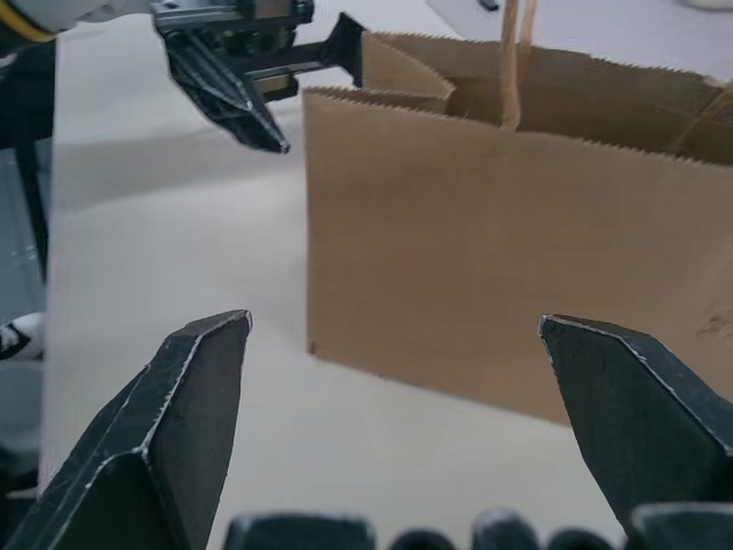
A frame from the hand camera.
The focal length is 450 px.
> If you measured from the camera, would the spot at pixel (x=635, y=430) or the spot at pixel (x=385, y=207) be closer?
The spot at pixel (x=635, y=430)
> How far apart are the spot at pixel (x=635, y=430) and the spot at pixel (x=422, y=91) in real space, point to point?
0.138 m
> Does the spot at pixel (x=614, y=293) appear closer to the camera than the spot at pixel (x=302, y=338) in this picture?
Yes
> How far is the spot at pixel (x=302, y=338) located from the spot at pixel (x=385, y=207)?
0.106 m
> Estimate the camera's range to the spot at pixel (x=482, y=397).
0.227 m
